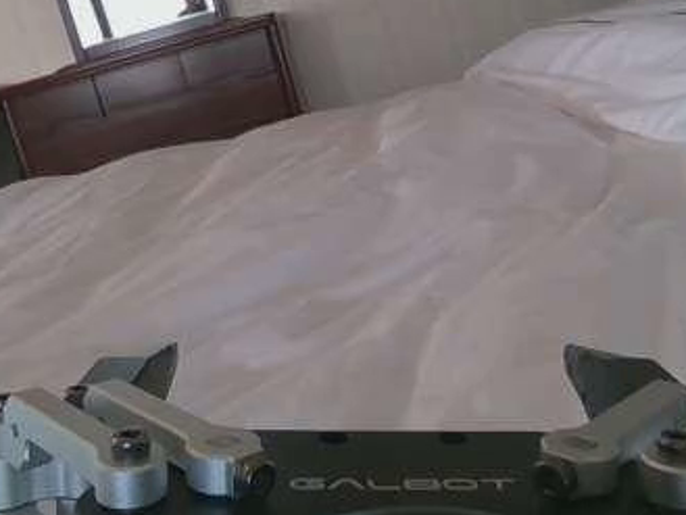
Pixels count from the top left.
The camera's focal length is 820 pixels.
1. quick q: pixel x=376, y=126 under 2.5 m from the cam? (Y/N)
Y
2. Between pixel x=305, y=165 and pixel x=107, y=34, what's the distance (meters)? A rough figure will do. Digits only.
2.8
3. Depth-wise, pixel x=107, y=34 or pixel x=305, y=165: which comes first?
pixel x=305, y=165
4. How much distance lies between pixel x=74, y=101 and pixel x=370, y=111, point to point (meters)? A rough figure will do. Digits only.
2.0
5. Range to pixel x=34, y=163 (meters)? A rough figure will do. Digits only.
3.2
